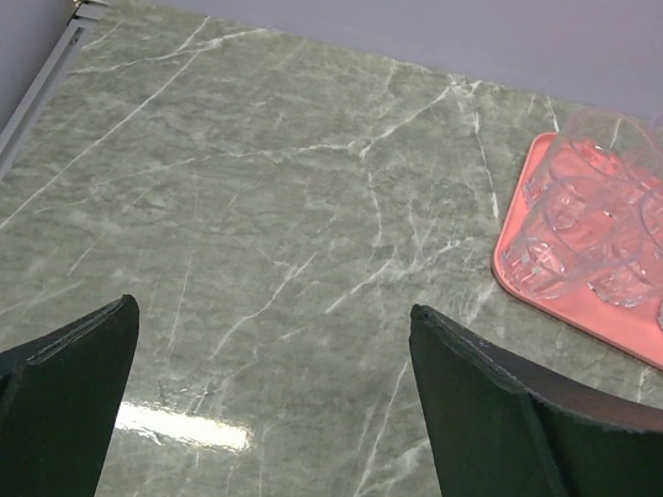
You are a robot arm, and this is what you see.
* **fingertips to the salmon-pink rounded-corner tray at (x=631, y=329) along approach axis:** 0.148 m
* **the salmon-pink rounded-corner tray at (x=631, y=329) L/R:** Right
